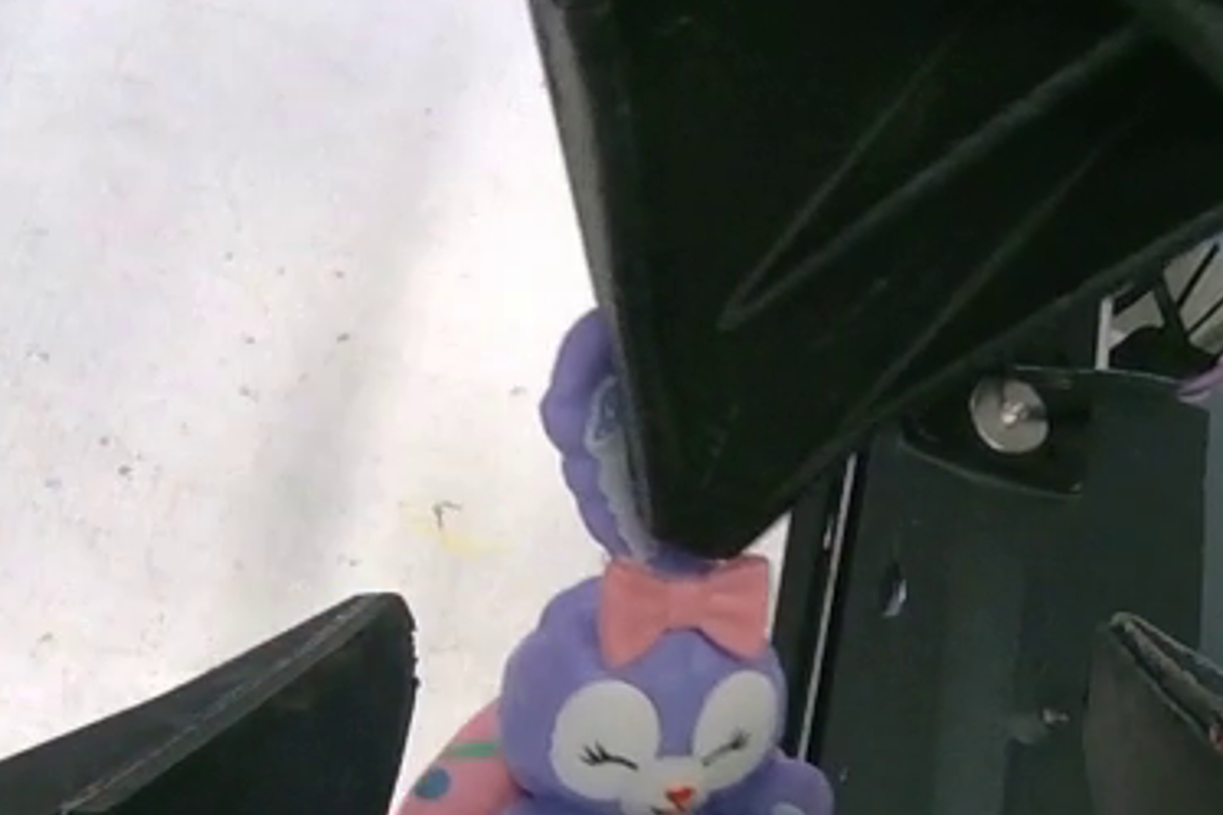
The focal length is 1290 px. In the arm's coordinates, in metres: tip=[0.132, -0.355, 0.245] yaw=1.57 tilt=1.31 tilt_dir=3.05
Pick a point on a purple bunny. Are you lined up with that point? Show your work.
Purple bunny: at (645, 688)
Going straight down, the gripper lands at: (722, 657)
Gap right in the image ≈ -0.009 m
Gap up in the image ≈ -0.004 m
Image right, in the arm's axes = (cos(yaw), sin(yaw)) = (cos(1.57), sin(1.57)) = (0.001, 1.000)
Image up, in the arm's axes = (-sin(yaw), cos(yaw)) = (-1.000, 0.001)
Move = gap right · image right + gap up · image up = -0.009 · (0.001, 1.000) + (-0.004) · (-1.000, 0.001) = (0.004, -0.009) m
New position = tip + move = (0.132, -0.355) + (0.004, -0.009) = (0.136, -0.364) m
Distance to move = √(0.004² + (-0.009)²) = 0.010 m
Lined up (within 0.02 m)? 0.010 < 0.02, so yes
